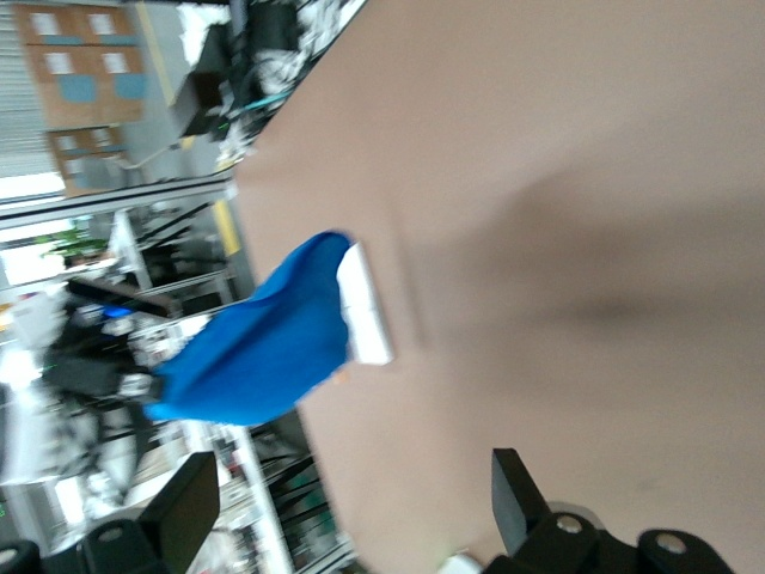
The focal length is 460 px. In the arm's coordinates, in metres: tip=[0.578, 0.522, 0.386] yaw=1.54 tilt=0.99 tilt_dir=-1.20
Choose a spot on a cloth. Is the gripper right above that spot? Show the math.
Cloth: pixel (269, 347)
Spot straight below the gripper: (757, 238)
Offset right in the picture: about -0.254 m
Offset up in the picture: about -0.110 m
Picture right, in the arm's axes = (cos(yaw), sin(yaw)) = (cos(1.54), sin(1.54)) = (0.031, 1.000)
Picture up, in the arm's axes = (-sin(yaw), cos(yaw)) = (-1.000, 0.031)
Move = offset right * picture right + offset up * picture up = -0.254 * (0.031, 1.000) + (-0.110) * (-1.000, 0.031) = (0.102, -0.257) m
New position = tip + move = (0.578, 0.522) + (0.102, -0.257) = (0.680, 0.265) m
Distance to move = sqrt(0.102^2 + (-0.257)^2) = 0.277 m
Lined up (within 0.02 m)? 0.277 >= 0.02, so no
